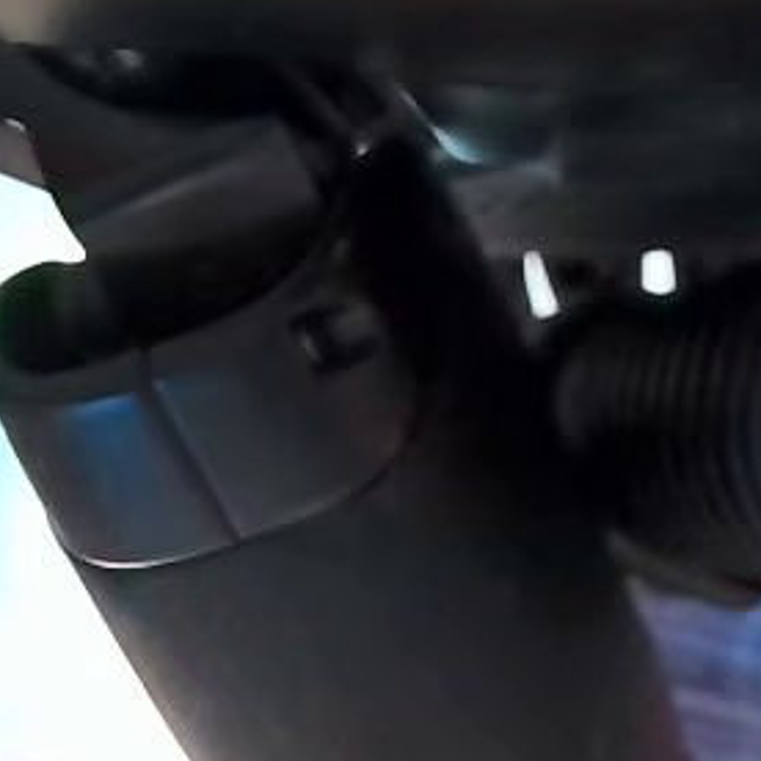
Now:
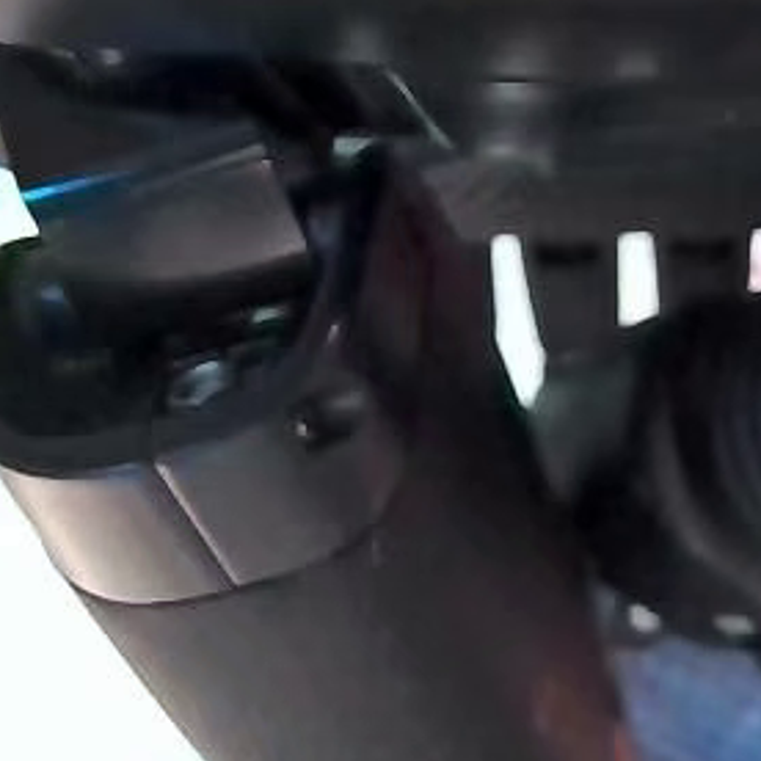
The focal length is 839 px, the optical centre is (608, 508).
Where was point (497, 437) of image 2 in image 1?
moved
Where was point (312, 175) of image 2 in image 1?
on the gripper
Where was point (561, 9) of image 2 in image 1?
on the gripper
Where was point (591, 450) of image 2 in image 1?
moved
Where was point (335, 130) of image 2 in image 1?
on the gripper
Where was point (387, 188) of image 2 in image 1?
on the gripper
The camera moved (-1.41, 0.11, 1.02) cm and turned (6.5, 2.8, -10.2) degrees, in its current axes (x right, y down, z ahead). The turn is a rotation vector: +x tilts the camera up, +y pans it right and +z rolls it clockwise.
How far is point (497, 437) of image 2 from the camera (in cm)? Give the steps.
Match in image 1: it moved, so can't triangulate
Depth by eye ≈ 7.0 cm
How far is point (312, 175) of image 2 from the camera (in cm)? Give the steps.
Match in image 1: it moves with the camera, so can't triangulate
Depth by eye ≈ 5.8 cm
